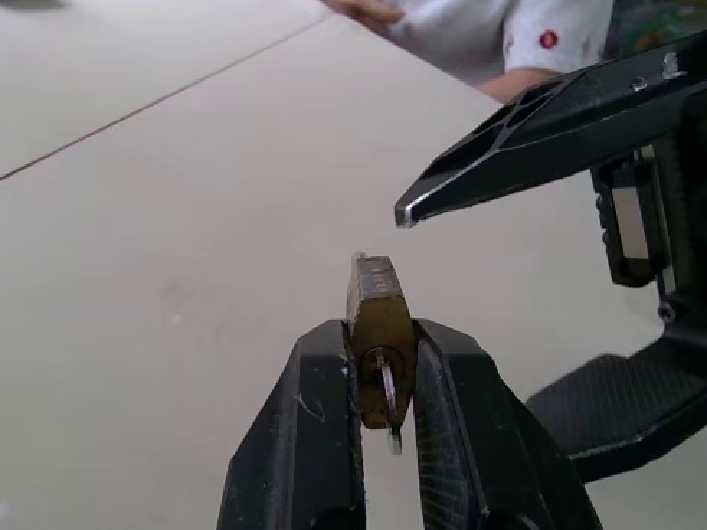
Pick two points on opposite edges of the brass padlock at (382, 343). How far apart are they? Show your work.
Actual size ≈ 3.6 cm
Edges: (371, 256), (396, 451)
Apparent size = sqrt((396 - 371)^2 + (451 - 256)^2) = 197 px
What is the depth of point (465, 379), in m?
0.075
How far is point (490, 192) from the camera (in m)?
0.108
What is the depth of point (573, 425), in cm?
12.0
